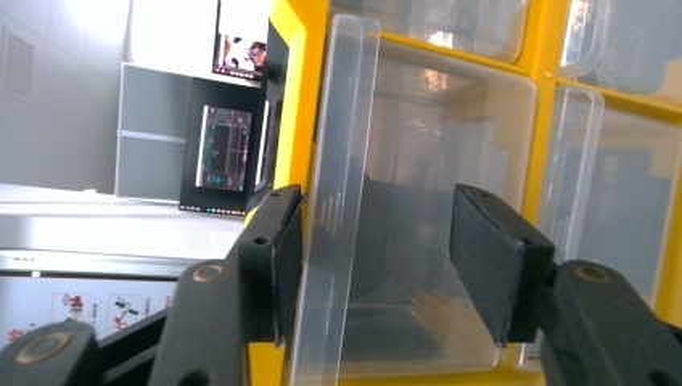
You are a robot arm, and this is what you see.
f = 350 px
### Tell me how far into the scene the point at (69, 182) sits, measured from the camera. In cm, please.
268.6 cm

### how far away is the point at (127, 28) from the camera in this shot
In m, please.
3.008 m

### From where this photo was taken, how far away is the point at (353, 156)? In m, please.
0.108 m

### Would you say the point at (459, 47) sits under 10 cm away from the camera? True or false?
false

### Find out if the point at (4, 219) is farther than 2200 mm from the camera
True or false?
false

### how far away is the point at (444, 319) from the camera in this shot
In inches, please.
4.8 in

